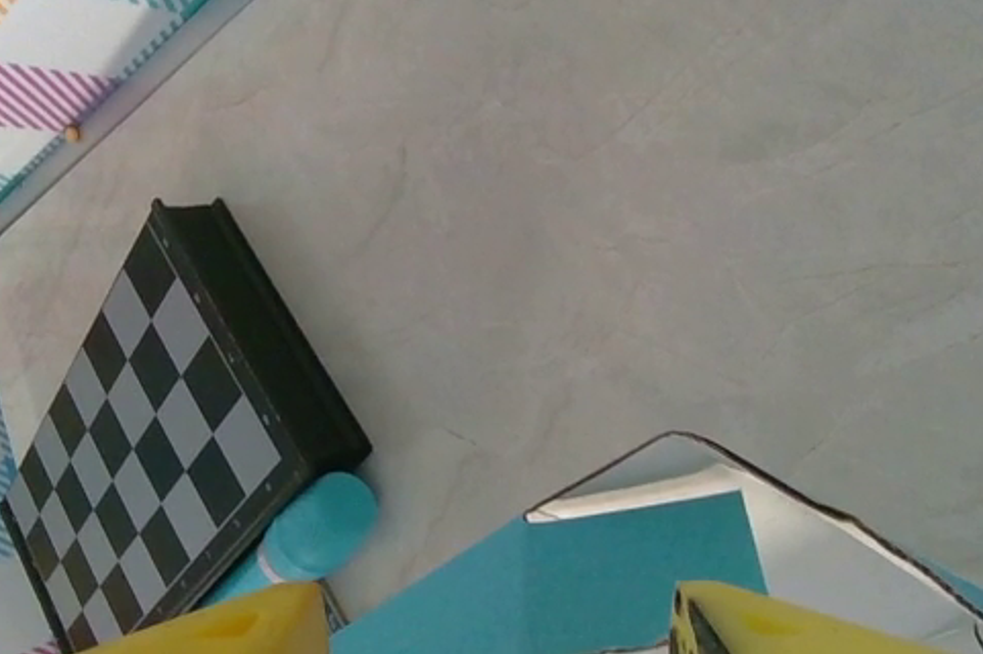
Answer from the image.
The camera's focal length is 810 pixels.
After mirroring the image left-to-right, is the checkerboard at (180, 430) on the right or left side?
right
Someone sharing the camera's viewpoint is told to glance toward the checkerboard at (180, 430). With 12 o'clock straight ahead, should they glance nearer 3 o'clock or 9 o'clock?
9 o'clock
